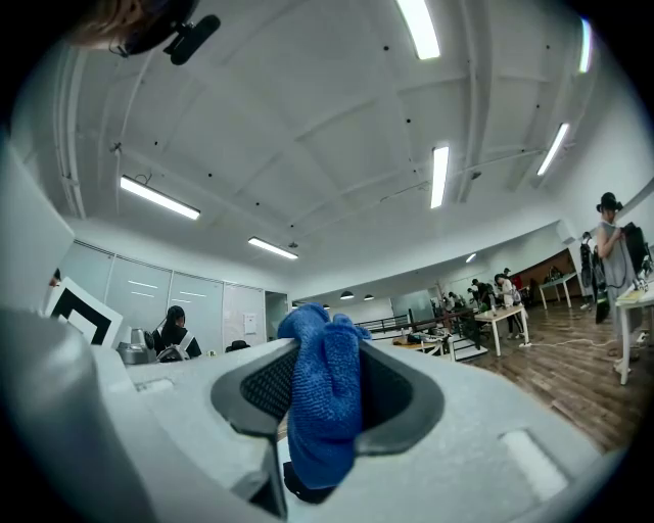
What's the camera's distance to point (207, 242) in metres?
2.94
distance from camera to point (191, 293) in metres?
2.38
Could you estimate how far point (349, 256) is from the camera in metres?
4.28
Find the depth of point (286, 200). [metres]
3.03
How far is point (341, 272) from me, looking through this camera in metres?
4.29
what depth is point (356, 207) at
[metres]
3.48
Tell me how far it is between point (191, 293) and point (356, 207). [metres]
3.96
I'd like the distance from the camera to point (185, 292). [metres]
2.28
